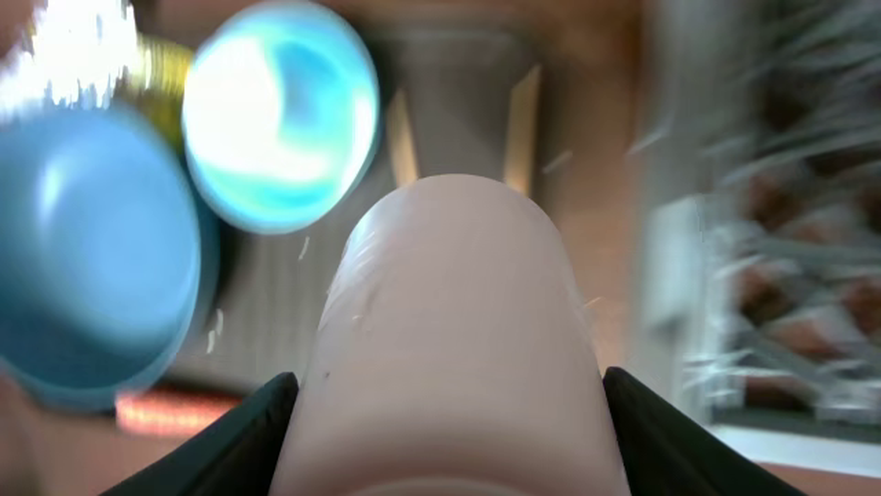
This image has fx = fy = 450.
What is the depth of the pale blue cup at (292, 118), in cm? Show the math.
Physical size ≈ 10.2 cm
Edges: (182, 118), (377, 118)
Size in the image = 377 - 182 = 195 px
Depth = focal length * physical size / size in the image = 450 * 10.2 / 195 = 23.5 cm
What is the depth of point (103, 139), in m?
0.32
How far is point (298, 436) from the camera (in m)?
0.07
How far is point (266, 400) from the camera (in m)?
0.08
